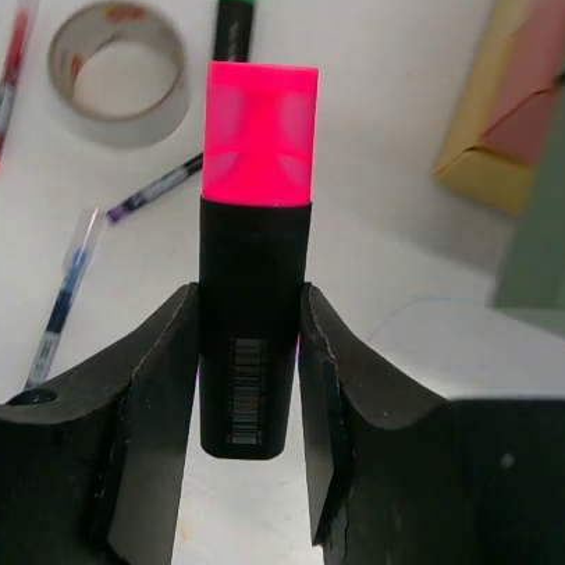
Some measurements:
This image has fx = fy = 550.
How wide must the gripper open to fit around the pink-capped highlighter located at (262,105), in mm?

26 millimeters.

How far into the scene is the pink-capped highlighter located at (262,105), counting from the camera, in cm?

12.5 centimeters.

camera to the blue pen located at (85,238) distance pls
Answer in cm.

35.9 centimeters.

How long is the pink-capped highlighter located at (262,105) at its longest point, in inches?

4.1 inches.

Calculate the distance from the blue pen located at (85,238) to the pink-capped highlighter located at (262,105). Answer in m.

0.265 meters.

